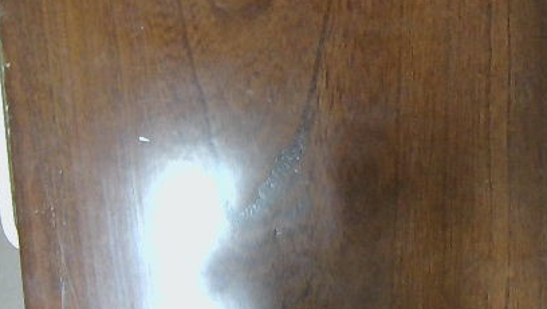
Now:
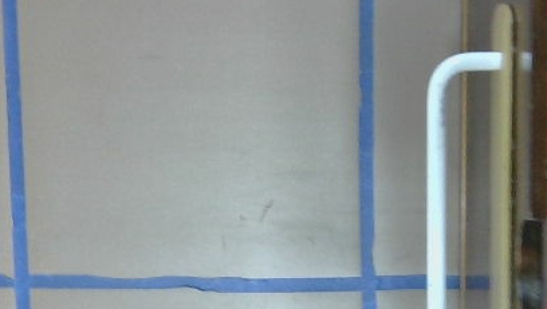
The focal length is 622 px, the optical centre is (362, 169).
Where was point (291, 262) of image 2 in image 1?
hidden
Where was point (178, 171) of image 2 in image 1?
out of view
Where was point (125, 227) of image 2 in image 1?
out of view
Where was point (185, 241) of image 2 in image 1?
out of view
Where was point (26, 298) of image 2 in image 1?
out of view
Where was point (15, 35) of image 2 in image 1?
out of view
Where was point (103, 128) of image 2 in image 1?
out of view
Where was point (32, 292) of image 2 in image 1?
out of view
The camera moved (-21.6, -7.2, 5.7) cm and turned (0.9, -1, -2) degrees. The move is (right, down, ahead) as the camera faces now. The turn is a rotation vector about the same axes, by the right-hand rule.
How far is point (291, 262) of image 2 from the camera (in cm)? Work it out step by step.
Match in image 1: hidden, so can't triangulate
Depth ≈ 43.7 cm
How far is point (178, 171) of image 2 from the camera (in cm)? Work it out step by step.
Match in image 1: out of view, so can't triangulate
Depth ≈ 43.2 cm
